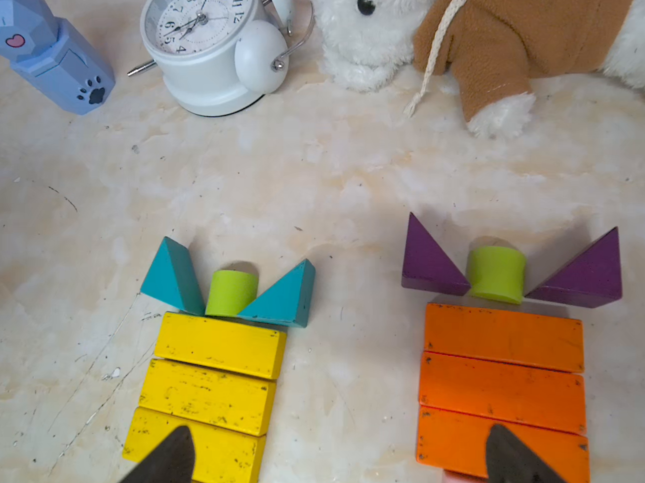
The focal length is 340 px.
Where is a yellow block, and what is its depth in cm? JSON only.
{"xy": [209, 393], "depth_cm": 22.3}
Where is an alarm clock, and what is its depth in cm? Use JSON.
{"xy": [205, 30], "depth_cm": 27.8}
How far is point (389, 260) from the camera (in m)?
0.24
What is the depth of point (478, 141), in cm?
25.9
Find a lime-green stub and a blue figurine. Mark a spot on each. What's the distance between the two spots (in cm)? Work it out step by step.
Lime-green stub: pixel (231, 293), depth ≈ 24.0 cm
Blue figurine: pixel (44, 45), depth ≈ 28.3 cm
Difference in the image plane ≈ 25.7 cm
Depth difference = 28.3 − 24.0 = 4.3 cm
Straight-line distance = √(difference in the image plane² + depth difference²) = √(25.7² + 4.3²) = 26.1 cm
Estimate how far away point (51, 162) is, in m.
0.33
